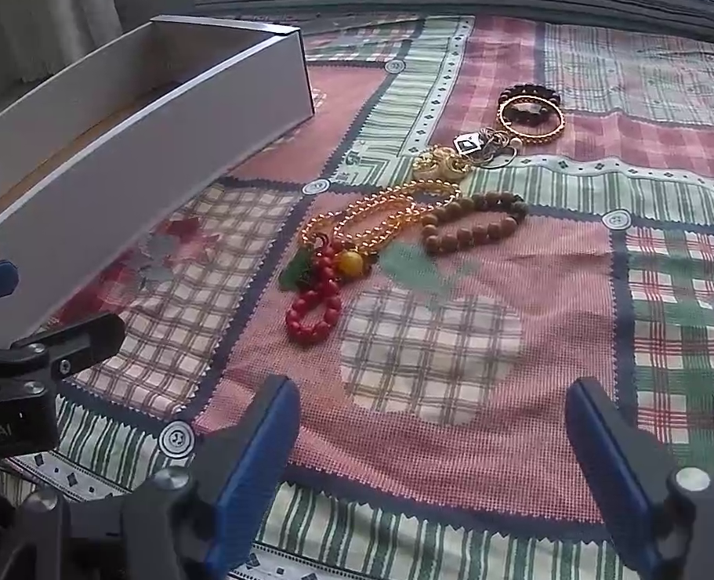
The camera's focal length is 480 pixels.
What is the distance between the camera and the spot at pixel (x=679, y=248)? Reply in plain English. Answer: 0.297 metres.
what depth is the spot at pixel (x=296, y=502) at
Reply in plain English. Answer: It's 0.232 metres away.
Q: distance between the spot at pixel (x=564, y=148) and the spot at pixel (x=383, y=208)? Reply in plain English. Answer: That's roughly 0.177 metres.
